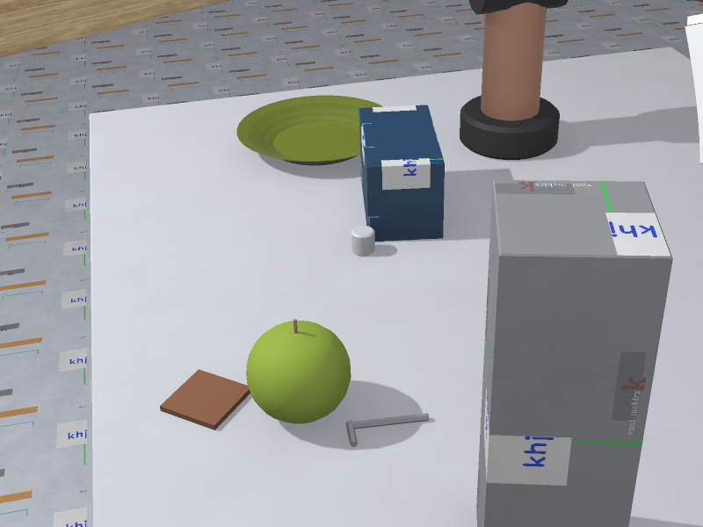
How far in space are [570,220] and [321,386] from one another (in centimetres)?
23.9

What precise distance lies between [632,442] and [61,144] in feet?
9.550

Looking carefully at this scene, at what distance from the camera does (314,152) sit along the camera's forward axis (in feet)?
3.289

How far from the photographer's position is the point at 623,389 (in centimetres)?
44.4

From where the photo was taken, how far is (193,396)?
675 millimetres

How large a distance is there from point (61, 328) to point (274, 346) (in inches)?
68.85

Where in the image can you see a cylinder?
(363, 241)

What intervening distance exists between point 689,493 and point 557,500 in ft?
0.488

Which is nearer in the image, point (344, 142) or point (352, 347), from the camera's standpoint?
point (352, 347)

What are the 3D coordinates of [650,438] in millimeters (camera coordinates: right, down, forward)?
(192, 113, 631)

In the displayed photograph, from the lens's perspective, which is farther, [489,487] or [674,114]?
[674,114]

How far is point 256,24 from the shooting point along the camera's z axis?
4107 mm

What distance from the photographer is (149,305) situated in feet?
2.559

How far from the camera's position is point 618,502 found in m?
0.480

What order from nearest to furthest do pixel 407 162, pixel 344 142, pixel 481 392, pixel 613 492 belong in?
pixel 613 492 → pixel 481 392 → pixel 407 162 → pixel 344 142

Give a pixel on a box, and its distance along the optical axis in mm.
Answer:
(568, 350), 435 mm

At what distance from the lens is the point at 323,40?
390.2 cm

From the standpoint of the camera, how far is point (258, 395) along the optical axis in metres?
0.630

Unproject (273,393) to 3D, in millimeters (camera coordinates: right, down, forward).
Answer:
(-49, 82, 620)
